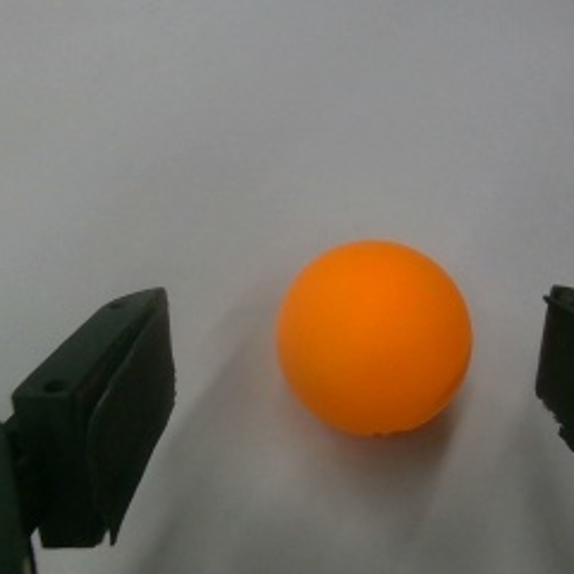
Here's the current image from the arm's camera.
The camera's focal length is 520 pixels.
Query: Could you tell me whether the orange ball would fit into a gap 9 centimeters wide?
Result: yes
Query: Looking at this photo, what's the depth of the orange ball? In cm, please. Just the number.
Result: 9.1
